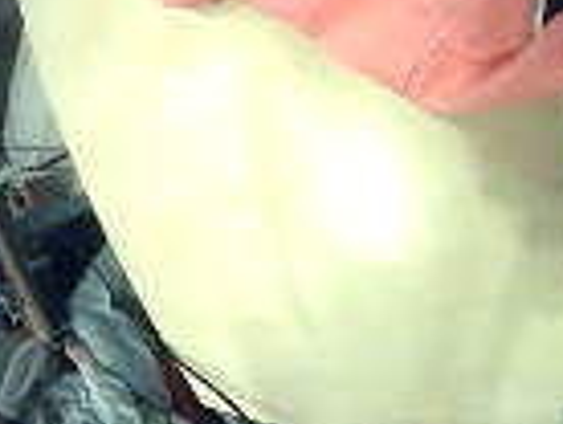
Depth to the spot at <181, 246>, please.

261 mm

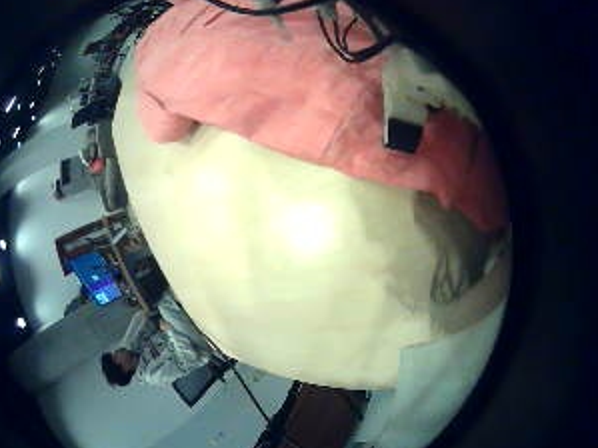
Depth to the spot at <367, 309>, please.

104 mm

